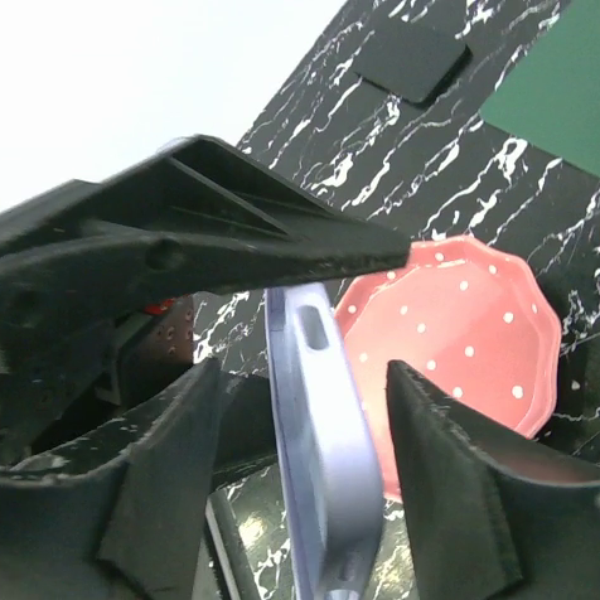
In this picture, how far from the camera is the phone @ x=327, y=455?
9.7 cm
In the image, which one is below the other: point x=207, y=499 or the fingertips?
point x=207, y=499
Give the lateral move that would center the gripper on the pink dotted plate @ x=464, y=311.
right: 11.5 cm
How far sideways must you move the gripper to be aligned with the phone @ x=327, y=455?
right: 0.5 cm
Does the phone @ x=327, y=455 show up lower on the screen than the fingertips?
yes
